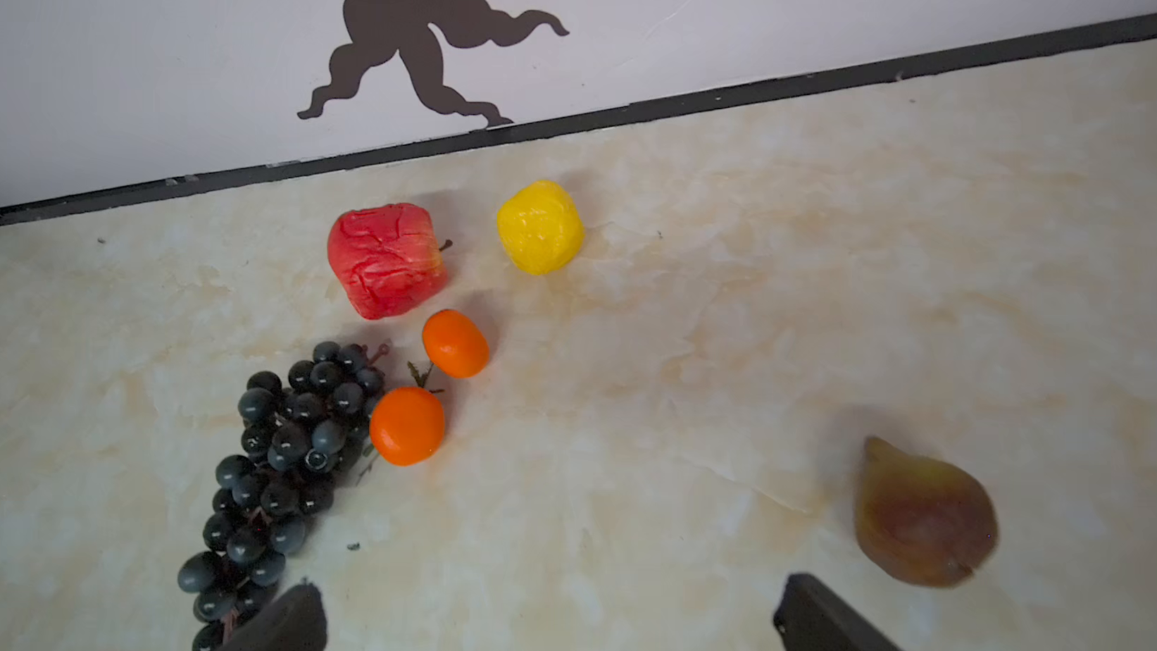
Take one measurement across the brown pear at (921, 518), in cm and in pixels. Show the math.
True size ≈ 4.9 cm
Edge pixels: (899, 579), (943, 461)
Apparent size = √((943 − 899)² + (579 − 461)²) = 126 px
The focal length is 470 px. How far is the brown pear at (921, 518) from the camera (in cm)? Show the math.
Depth = focal length × true size ÷ apparent size = 470 × 4.9 ÷ 126 = 18.3 cm
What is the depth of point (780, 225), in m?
0.30
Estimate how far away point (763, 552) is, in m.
0.23
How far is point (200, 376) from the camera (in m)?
0.36
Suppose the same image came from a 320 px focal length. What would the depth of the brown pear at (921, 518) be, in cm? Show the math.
Depth = focal length × true size ÷ apparent size = 320 × 4.9 ÷ 126 = 12.4 cm
